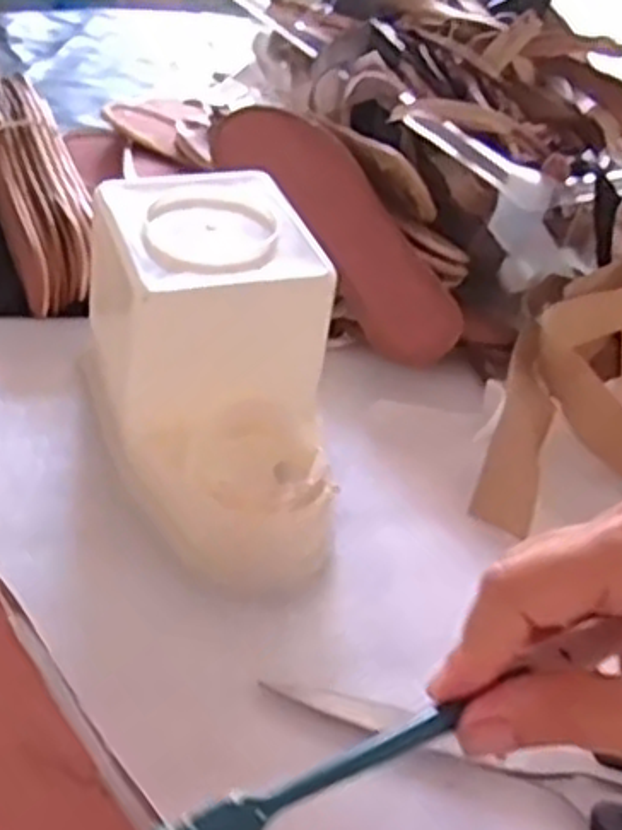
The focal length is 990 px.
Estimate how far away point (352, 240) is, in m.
0.595
